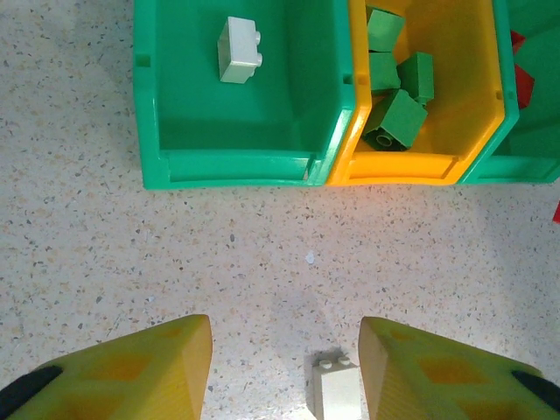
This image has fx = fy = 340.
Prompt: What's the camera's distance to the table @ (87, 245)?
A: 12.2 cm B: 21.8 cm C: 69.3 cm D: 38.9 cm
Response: B

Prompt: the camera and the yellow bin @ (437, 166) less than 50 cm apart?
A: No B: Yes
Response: B

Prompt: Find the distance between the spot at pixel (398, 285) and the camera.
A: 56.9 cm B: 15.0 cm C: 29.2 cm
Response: C

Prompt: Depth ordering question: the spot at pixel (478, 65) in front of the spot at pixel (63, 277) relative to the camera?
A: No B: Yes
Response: A

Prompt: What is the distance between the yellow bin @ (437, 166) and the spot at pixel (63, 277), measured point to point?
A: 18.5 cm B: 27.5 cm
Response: B

